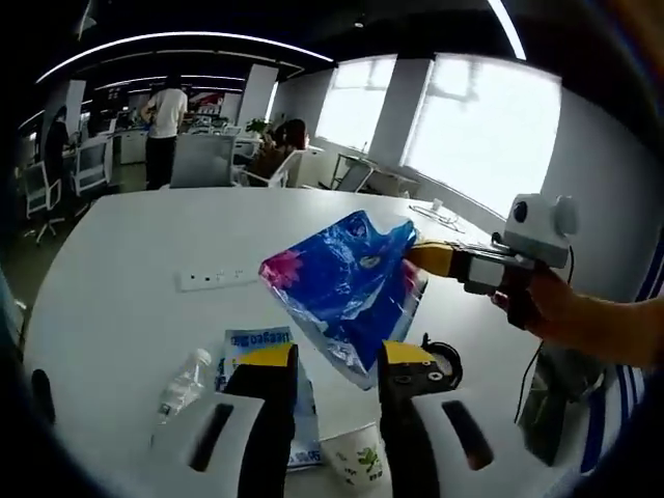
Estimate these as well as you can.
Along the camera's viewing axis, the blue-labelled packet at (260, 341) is twenty-eight centimetres out.
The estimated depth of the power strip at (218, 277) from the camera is forty centimetres.
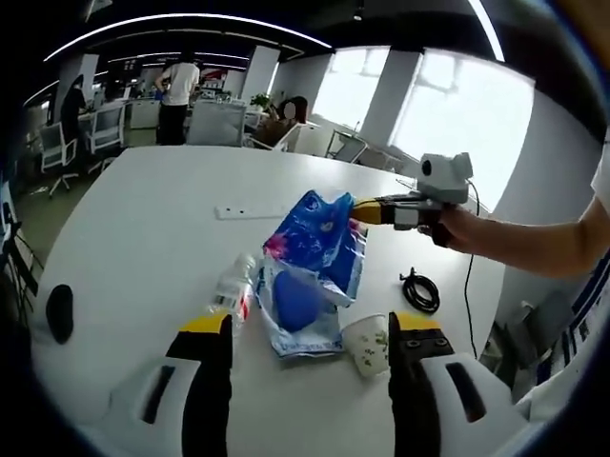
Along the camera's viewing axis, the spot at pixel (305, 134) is three hundred thirty centimetres out.
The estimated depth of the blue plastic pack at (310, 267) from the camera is twenty centimetres.
